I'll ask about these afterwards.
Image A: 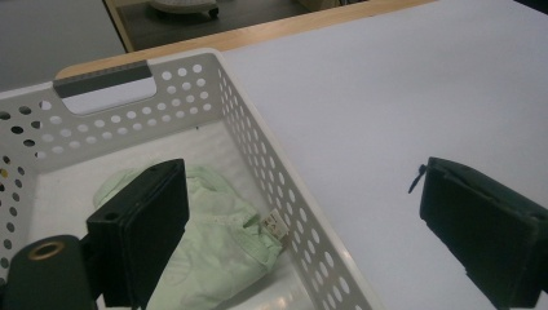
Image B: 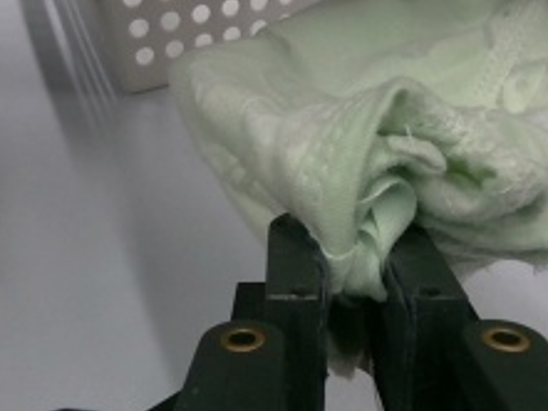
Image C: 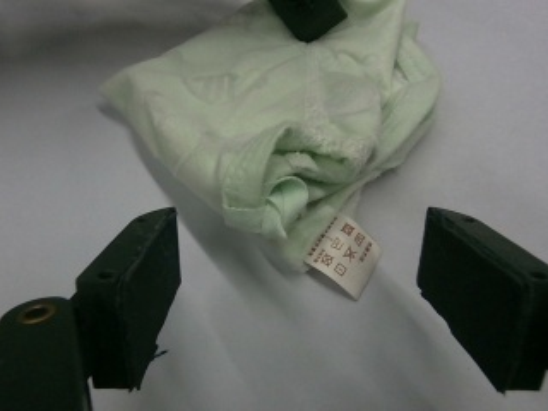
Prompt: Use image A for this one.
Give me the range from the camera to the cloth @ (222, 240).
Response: 0.203 metres

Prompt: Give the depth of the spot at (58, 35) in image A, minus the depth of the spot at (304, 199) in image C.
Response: 1.032 metres

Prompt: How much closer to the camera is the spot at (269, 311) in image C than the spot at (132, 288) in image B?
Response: 0.089 metres

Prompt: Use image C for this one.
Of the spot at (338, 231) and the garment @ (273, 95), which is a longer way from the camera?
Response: the garment @ (273, 95)

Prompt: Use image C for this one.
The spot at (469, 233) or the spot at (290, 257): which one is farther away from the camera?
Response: the spot at (290, 257)

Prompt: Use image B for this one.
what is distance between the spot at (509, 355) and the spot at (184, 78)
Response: 0.082 metres

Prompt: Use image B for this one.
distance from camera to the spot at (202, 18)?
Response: 0.257 metres

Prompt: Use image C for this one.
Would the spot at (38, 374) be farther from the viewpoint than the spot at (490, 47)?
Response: nope

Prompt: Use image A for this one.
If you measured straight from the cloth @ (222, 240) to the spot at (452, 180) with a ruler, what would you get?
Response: 0.162 metres

